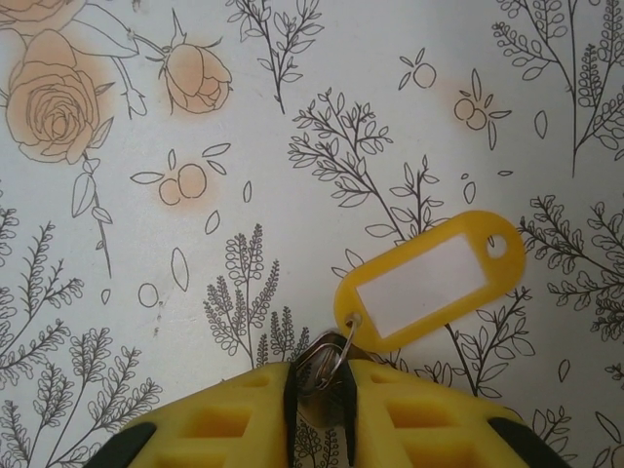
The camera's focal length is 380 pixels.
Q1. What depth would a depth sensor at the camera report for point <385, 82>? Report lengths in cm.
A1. Somewhere near 9.4 cm.

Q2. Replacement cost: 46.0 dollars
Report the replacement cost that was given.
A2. The replacement cost is 46.0 dollars.

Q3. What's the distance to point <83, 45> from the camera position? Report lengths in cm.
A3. The depth is 9.8 cm.

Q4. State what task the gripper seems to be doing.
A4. Picking up a tagged key

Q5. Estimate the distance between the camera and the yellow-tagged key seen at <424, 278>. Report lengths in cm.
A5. I'd say 9.5 cm.

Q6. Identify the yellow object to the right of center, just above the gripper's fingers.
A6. It is a yellow plastic key tag with a blank white label.

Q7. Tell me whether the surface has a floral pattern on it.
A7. Yes, the surface is covered with drawings of flowers and leafy sprigs.

